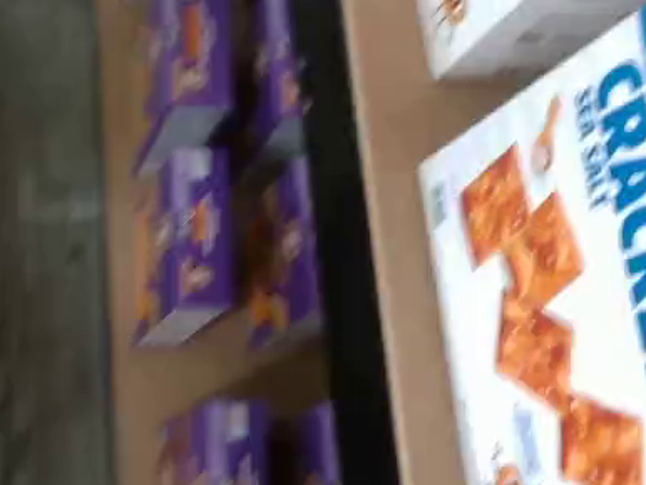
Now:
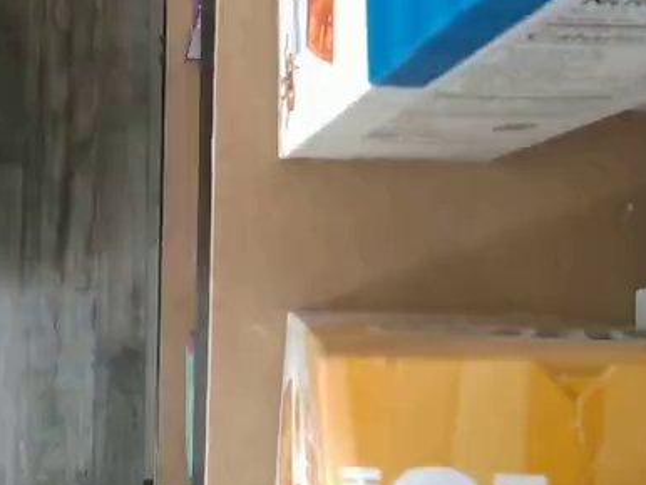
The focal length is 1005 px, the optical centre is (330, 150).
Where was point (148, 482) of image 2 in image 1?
out of view
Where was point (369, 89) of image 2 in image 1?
out of view
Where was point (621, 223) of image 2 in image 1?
out of view
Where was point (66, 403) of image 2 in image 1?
out of view
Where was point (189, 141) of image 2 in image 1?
[141, 430]
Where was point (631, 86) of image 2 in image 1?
out of view
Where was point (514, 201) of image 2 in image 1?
out of view
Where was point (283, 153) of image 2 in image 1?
out of view
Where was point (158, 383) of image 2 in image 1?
out of view
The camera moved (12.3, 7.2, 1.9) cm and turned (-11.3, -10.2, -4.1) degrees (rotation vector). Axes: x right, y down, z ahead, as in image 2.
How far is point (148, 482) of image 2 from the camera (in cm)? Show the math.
In image 1: out of view, so can't triangulate
Depth ≈ 99.0 cm
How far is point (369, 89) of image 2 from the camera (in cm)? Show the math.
In image 1: out of view, so can't triangulate
Depth ≈ 20.9 cm
